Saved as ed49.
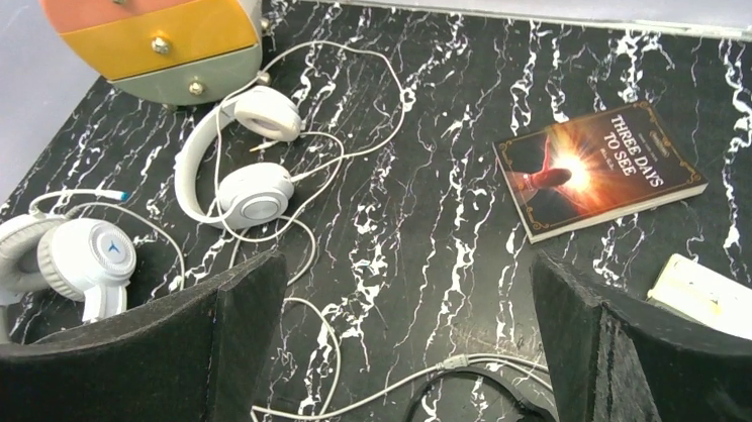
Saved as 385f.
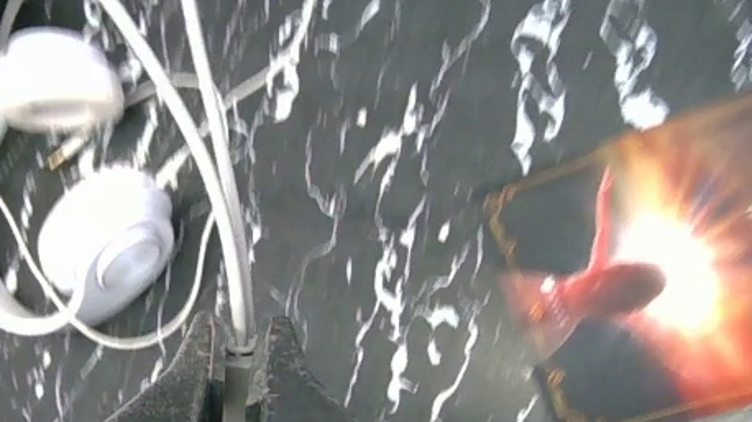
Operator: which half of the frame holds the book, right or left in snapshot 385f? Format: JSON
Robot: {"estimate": "right"}
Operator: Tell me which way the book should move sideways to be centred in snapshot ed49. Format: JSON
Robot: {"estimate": "left"}
